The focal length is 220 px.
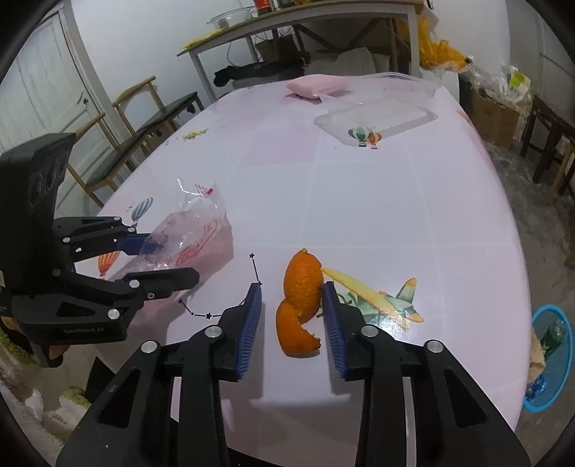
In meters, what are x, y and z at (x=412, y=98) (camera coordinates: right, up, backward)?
(0.200, 0.233, -0.280)

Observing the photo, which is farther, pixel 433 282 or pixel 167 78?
pixel 167 78

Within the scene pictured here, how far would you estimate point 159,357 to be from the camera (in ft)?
0.20

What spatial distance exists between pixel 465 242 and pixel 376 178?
9.4 cm

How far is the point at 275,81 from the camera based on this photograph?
94.7cm

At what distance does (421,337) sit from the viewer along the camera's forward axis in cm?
9.9

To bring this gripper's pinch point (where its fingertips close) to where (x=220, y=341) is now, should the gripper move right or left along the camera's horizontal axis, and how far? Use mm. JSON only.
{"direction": "left", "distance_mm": 29}

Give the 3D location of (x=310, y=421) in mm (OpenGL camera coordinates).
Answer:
(9, -97, -86)

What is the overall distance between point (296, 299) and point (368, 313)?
42 mm

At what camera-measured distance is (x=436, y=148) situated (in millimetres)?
191

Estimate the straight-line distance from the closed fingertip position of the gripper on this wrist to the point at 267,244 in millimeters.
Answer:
49

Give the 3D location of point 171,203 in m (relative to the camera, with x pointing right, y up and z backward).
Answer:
(-0.143, 0.039, -0.229)

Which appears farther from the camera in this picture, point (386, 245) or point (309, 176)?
point (309, 176)

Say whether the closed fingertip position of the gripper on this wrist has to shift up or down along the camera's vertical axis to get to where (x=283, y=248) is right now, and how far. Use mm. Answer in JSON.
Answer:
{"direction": "up", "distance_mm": 28}

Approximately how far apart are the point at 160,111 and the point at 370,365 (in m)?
1.65

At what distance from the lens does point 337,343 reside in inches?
3.18

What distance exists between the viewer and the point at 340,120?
0.26 metres

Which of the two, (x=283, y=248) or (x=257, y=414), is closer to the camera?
(x=257, y=414)

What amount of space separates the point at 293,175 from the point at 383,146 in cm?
10.4

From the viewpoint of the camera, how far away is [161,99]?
1.14 m

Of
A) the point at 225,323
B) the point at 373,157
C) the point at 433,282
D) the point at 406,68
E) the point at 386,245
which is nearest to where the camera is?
the point at 225,323

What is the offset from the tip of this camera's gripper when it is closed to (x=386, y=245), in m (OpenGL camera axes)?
(0.061, 0.031, -0.009)

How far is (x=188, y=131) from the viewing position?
38.7 centimetres

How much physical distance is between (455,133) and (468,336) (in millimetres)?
246

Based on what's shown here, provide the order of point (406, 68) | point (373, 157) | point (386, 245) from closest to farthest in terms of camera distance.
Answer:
point (386, 245) < point (373, 157) < point (406, 68)

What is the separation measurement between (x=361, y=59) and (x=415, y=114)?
3.688ft

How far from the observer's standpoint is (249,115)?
0.34 m
